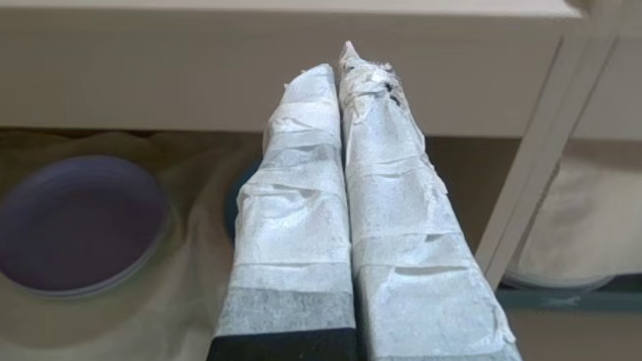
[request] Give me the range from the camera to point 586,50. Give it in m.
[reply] ~0.352 m.
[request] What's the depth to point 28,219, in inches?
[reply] ~28.0 in.
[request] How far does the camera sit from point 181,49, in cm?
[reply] ~33.2 cm.
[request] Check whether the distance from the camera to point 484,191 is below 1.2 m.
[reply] Yes.
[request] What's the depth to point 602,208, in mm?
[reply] ~616 mm.
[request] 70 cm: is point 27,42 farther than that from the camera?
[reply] No.
